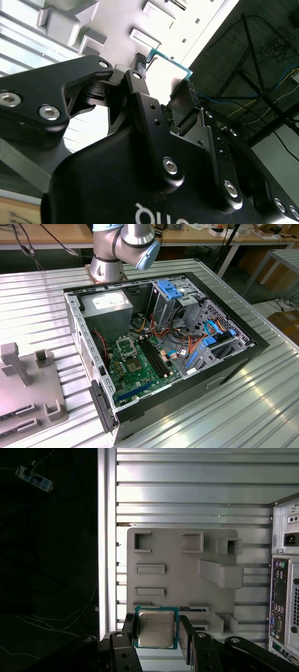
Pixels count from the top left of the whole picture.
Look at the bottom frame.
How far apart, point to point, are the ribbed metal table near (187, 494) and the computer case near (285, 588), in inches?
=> About 9.8 inches apart.
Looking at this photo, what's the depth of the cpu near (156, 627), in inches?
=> Looks like 6.1 inches.
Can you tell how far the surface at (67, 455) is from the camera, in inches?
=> Its depth is about 45.3 inches.
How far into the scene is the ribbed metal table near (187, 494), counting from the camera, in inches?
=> About 14.3 inches from the camera.
